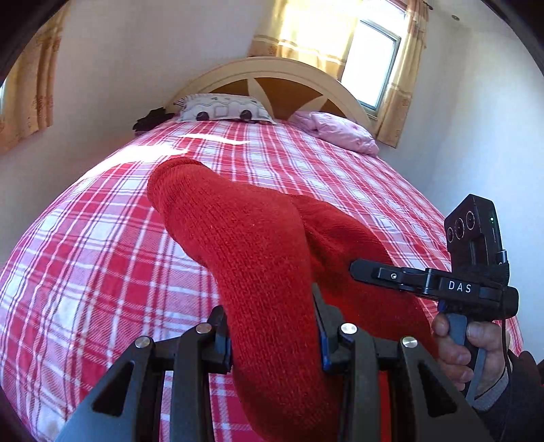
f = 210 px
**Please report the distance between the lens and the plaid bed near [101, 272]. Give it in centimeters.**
20.6 centimeters.

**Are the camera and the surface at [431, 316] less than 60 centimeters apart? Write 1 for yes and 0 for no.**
1

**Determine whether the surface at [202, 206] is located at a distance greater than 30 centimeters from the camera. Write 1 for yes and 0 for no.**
0

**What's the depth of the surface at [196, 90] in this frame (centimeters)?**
128.2 centimeters.

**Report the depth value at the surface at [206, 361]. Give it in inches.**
2.5 inches.

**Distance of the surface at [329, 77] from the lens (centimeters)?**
131.5 centimeters.

